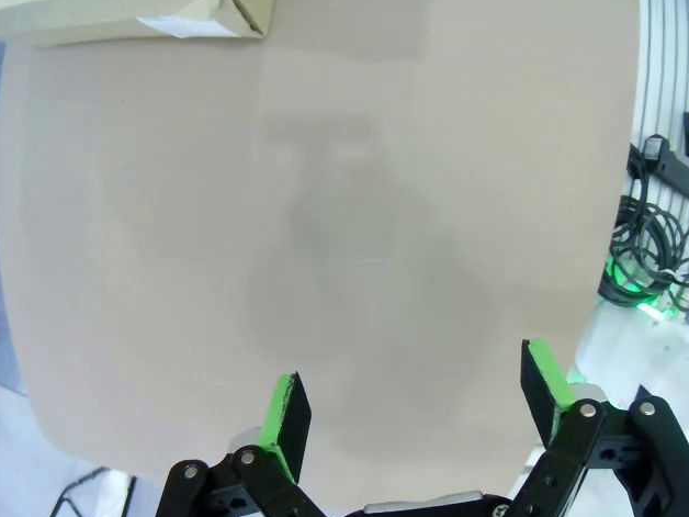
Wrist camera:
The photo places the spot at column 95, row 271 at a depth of 12.0 inches.
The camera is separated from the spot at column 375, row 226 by 11.6 inches.
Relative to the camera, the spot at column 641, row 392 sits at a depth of 12.7 inches.
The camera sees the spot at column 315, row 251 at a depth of 11.9 inches.
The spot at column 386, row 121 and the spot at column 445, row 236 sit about 3.9 inches from each other.
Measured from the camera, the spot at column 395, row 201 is 11.4 inches away.
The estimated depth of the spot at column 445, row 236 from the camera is 11.7 inches.
